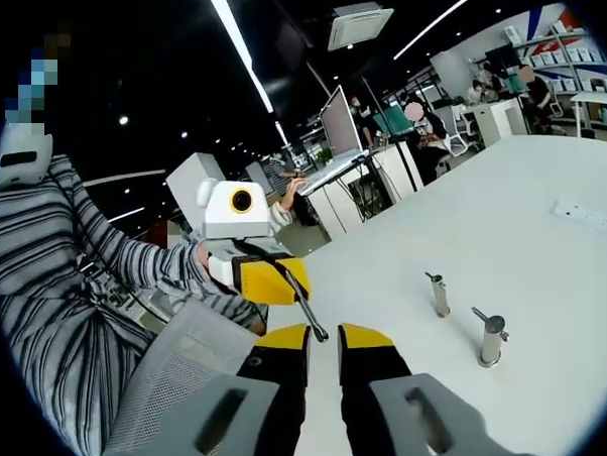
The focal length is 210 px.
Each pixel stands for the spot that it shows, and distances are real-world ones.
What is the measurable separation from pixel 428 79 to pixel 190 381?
639.7 centimetres

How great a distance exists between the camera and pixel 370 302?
0.314 m

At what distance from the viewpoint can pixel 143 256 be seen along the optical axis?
0.324 metres

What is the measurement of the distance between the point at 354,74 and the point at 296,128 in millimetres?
3247

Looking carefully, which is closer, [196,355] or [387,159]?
[196,355]

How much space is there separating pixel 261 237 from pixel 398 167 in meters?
2.086

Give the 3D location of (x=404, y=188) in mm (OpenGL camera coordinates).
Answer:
(1046, 418, -2021)

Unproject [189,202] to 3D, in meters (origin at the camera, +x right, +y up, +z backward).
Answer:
(-2.469, 0.559, -4.129)

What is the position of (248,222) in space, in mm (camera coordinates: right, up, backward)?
(-60, 6, -228)

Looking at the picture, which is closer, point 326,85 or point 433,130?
point 326,85

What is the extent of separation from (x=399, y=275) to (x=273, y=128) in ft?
16.559

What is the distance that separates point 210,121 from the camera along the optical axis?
3632 millimetres

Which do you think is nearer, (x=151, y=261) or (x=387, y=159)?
(x=151, y=261)

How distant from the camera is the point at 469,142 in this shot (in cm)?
251.6

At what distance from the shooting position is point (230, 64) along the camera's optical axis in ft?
7.804

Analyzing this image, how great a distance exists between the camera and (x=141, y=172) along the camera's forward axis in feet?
10.758

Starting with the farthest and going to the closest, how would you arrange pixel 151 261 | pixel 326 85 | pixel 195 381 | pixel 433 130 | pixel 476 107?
pixel 476 107, pixel 433 130, pixel 326 85, pixel 151 261, pixel 195 381

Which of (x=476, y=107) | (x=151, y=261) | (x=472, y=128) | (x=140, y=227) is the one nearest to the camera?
(x=151, y=261)

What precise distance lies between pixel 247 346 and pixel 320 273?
9.19 inches

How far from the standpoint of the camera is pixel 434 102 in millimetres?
3851

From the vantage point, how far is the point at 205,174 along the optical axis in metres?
4.007

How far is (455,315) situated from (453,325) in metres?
0.016

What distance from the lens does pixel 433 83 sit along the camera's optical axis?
3.796 metres
